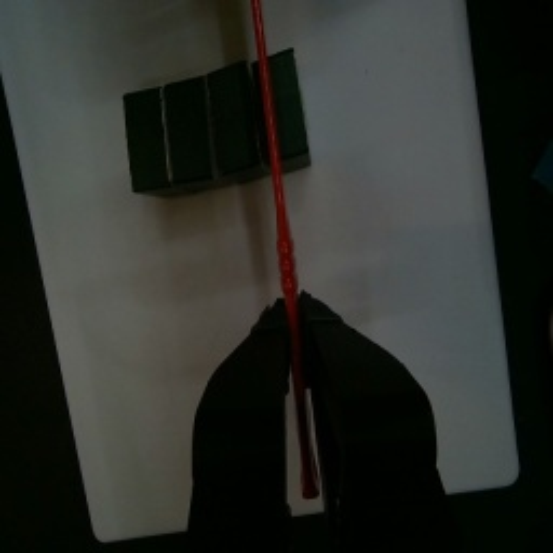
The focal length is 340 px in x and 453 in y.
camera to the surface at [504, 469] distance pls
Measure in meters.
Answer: approximately 0.193 metres
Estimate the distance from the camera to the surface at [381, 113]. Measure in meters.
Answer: approximately 0.186 metres
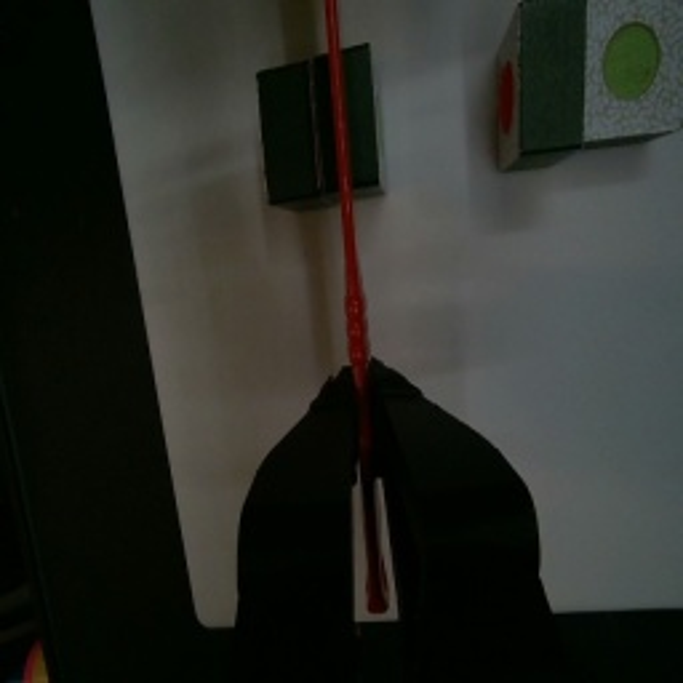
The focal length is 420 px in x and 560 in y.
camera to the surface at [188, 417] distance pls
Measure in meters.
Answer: approximately 0.219 metres
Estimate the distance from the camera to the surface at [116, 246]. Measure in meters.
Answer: approximately 0.214 metres
